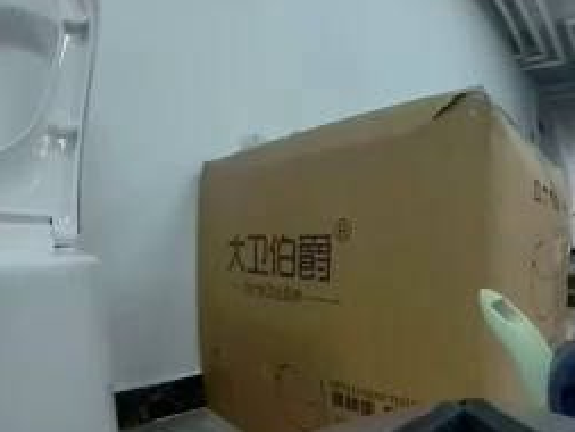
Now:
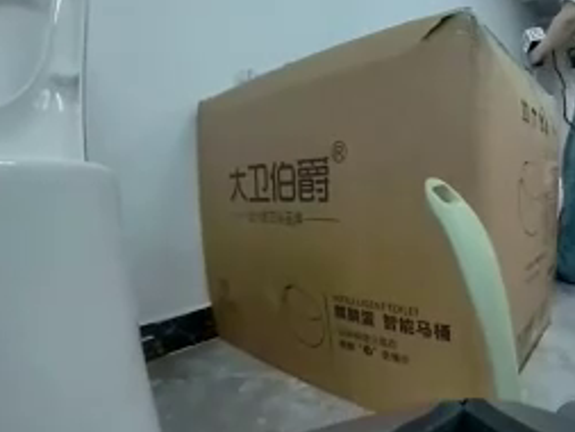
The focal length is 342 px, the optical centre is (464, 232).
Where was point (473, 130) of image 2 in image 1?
[486, 215]
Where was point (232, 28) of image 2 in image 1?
[242, 90]
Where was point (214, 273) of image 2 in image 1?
[207, 341]
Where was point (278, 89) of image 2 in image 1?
[282, 159]
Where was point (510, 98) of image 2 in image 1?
[523, 179]
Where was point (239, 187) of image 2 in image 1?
[238, 256]
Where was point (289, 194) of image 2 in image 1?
[289, 269]
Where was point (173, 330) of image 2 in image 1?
[160, 397]
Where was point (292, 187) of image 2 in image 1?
[292, 262]
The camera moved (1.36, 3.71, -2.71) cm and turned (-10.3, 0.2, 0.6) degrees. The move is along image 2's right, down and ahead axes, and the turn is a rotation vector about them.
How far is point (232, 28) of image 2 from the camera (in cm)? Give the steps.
Match in image 1: (242, 90)
Lens distortion: too large to triangulate
Depth by eye ≈ 79.6 cm
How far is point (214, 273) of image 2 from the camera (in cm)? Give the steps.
Match in image 1: (207, 341)
Lens distortion: too large to triangulate
Depth by eye ≈ 78.0 cm
